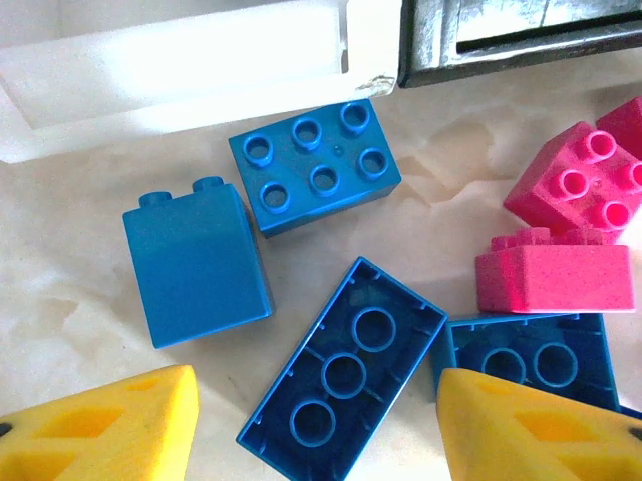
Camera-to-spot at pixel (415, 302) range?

4.6 inches

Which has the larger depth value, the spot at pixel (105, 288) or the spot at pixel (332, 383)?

the spot at pixel (105, 288)

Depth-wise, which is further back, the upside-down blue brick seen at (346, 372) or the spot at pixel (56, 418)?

the upside-down blue brick seen at (346, 372)

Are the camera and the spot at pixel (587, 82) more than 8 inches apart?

no

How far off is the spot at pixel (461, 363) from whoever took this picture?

4.7 inches

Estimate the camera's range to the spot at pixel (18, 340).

5.2 inches

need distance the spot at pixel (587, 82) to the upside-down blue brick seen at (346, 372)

5.7 inches

